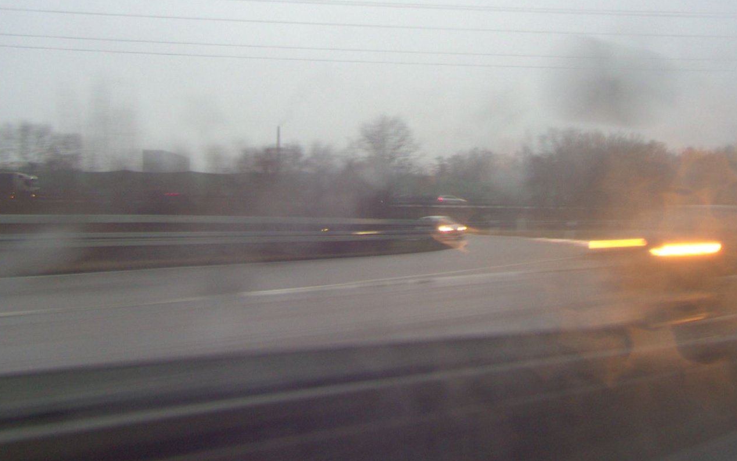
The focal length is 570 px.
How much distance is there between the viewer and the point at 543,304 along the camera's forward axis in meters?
8.42

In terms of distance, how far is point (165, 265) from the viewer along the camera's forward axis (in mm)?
13313

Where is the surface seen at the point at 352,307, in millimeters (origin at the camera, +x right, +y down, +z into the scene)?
(-237, 1021, 7951)

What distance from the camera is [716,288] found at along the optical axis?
11294mm

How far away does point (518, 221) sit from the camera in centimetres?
4472

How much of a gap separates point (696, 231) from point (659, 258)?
0.83 metres

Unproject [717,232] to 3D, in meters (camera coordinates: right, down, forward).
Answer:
(6.61, 0.02, 11.36)

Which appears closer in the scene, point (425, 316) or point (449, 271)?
point (425, 316)

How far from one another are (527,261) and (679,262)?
3.20 metres

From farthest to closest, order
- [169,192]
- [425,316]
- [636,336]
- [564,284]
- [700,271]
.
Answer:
1. [169,192]
2. [700,271]
3. [564,284]
4. [425,316]
5. [636,336]

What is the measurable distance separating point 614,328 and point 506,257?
9.27 meters

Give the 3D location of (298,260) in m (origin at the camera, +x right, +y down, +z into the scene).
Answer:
(-2.00, 0.79, 16.08)

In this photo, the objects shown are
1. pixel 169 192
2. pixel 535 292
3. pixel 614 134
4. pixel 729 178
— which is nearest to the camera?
pixel 614 134

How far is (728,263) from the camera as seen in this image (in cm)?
1126

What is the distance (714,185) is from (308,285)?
5044 centimetres

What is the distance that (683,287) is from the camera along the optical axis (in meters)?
11.3

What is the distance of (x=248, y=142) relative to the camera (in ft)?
113

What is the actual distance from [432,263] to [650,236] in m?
4.44

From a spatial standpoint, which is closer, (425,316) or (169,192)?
(425,316)

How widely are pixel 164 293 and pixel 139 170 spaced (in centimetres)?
1188

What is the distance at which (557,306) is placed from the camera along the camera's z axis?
834 centimetres

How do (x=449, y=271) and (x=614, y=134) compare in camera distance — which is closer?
(x=614, y=134)

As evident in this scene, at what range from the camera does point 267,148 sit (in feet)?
117
